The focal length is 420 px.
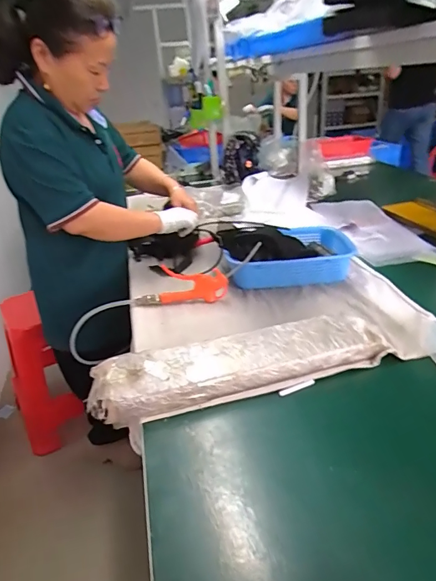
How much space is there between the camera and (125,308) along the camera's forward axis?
2.907ft

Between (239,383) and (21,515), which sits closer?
(239,383)

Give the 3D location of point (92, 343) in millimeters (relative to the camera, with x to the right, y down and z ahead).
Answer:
(-294, 126, 991)

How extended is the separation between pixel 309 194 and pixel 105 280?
0.787m

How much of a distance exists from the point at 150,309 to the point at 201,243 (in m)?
0.369

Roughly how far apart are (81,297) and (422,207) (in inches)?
40.94

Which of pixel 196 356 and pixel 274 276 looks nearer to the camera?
pixel 196 356

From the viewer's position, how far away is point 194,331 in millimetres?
779

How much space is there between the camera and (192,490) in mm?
477

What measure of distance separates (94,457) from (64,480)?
116 mm

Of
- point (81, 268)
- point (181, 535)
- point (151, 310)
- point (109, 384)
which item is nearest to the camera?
point (181, 535)

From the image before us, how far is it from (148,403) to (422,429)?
35.8 centimetres

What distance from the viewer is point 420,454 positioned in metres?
0.505

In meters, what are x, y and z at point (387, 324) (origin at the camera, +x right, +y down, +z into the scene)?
(0.311, 0.063, 0.776)

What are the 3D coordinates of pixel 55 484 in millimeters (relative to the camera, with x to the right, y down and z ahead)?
(-532, 633, 1380)

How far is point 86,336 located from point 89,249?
20.2 centimetres

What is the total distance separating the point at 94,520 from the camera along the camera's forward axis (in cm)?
129.9

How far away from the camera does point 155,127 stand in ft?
8.458

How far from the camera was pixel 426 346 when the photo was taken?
26.76 inches

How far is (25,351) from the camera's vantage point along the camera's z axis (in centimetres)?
151.4

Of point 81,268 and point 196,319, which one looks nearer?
point 196,319

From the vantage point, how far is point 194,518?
1.468ft

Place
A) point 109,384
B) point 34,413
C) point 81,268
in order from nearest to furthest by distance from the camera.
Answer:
point 109,384 < point 81,268 < point 34,413
